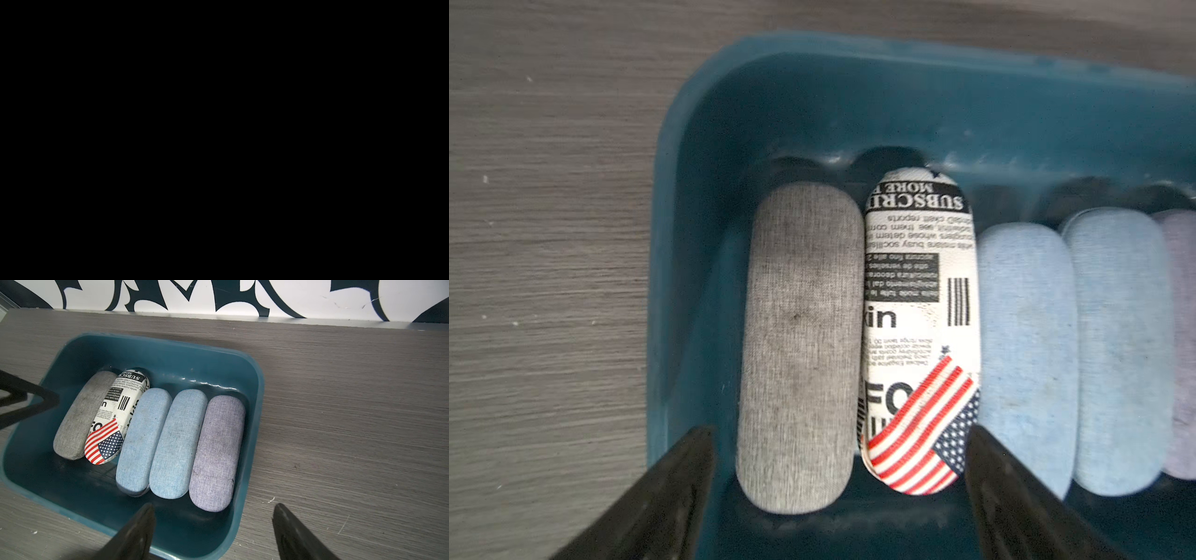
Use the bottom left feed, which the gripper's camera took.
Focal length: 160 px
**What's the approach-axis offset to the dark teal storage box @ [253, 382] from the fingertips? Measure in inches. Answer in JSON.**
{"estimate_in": 6.3}

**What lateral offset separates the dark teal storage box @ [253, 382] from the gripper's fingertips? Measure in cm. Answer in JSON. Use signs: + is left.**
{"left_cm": -5.0}

